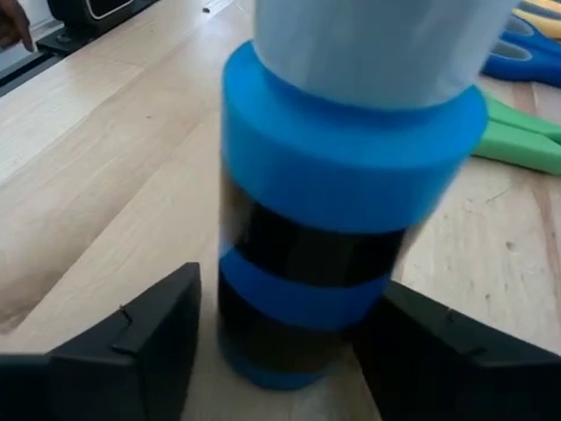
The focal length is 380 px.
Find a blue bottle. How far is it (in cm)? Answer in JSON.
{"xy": [346, 145], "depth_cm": 4.6}
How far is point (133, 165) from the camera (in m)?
0.134
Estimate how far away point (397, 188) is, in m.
0.048
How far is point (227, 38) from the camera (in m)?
0.199
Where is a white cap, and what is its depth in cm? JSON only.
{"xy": [388, 54], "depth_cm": 4.2}
